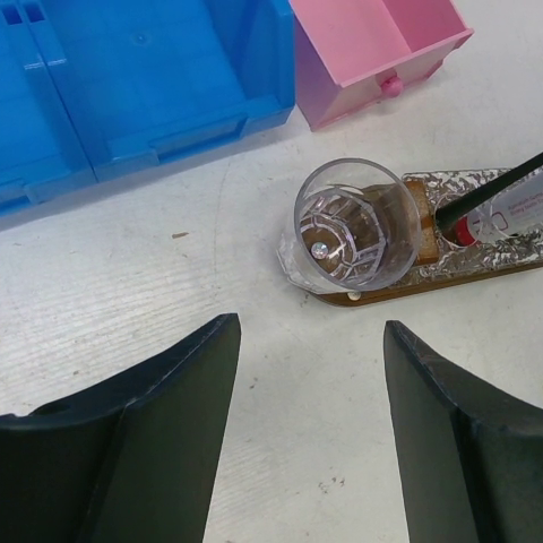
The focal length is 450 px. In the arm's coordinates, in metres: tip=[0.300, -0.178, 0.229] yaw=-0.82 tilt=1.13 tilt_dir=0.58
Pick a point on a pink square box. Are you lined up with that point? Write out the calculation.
Pink square box: at (363, 50)
Going straight down, the gripper lands at: (227, 352)
Gap right in the image ≈ 0.111 m
Gap up in the image ≈ 0.290 m
Image right, in the arm's axes = (cos(yaw), sin(yaw)) = (cos(-0.82), sin(-0.82)) = (0.682, -0.731)
Image up, in the arm's axes = (-sin(yaw), cos(yaw)) = (0.731, 0.682)
Move = gap right × image right + gap up × image up = 0.111 × (0.682, -0.731) + 0.290 × (0.731, 0.682) = (0.288, 0.117) m
New position = tip + move = (0.300, -0.178) + (0.288, 0.117) = (0.588, -0.061) m
Distance to move = √(0.288² + 0.117²) = 0.311 m
Lined up (within 0.02 m)? 0.311 ≥ 0.02, so no
